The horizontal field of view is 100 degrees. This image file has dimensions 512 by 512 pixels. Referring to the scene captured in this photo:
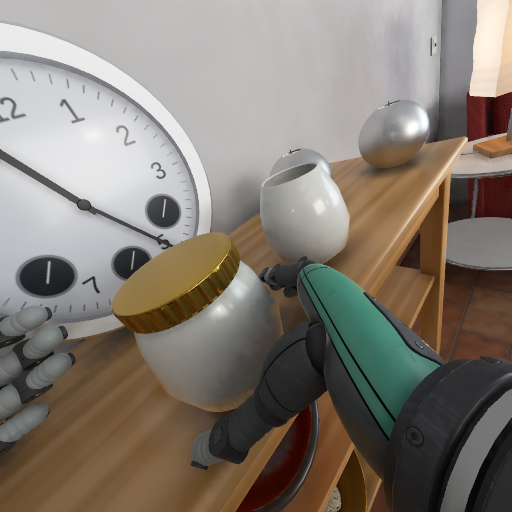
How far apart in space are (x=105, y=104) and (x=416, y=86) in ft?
5.04

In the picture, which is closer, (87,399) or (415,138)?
(87,399)

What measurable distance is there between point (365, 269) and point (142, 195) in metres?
0.31

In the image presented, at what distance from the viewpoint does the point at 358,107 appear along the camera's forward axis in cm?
81.8

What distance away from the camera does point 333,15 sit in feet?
2.15

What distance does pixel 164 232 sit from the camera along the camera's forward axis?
13.10 inches

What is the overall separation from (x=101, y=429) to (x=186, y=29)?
0.64 meters

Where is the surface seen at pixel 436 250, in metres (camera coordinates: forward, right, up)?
(0.546, 0.464, 0.014)

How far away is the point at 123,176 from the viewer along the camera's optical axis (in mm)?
288

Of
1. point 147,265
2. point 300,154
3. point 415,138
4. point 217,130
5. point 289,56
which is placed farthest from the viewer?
point 289,56

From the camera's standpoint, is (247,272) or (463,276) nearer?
(247,272)

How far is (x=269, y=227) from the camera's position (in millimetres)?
253

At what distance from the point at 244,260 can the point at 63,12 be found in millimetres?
446

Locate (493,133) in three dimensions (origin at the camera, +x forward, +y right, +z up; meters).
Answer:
(1.125, 1.258, 0.649)

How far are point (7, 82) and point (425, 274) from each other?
86.2 centimetres

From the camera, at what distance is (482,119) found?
3.520 feet

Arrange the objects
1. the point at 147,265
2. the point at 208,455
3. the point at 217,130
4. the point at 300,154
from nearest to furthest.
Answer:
the point at 208,455
the point at 147,265
the point at 300,154
the point at 217,130

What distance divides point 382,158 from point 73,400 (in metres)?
0.63

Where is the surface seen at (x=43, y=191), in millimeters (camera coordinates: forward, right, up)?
(243, -243, 74)

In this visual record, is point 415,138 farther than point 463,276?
No

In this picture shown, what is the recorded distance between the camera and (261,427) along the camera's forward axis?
107 mm

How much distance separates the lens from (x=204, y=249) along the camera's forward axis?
15.2 centimetres

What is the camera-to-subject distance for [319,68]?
25.64 inches
